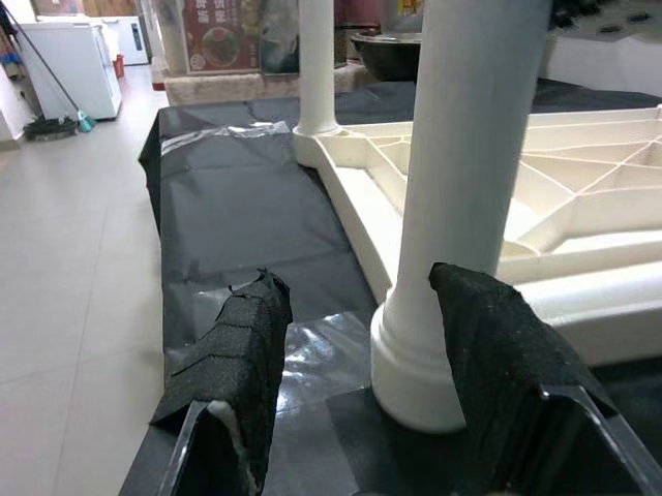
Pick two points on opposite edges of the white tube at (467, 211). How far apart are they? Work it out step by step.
Physical span: about 3.3 cm
Opposite edges: (406, 202), (505, 218)
Span in the image = sqrt((505 - 406)^2 + (218 - 202)^2) = 100 px
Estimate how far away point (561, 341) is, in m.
0.069
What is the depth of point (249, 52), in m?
1.068
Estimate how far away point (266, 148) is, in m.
0.505
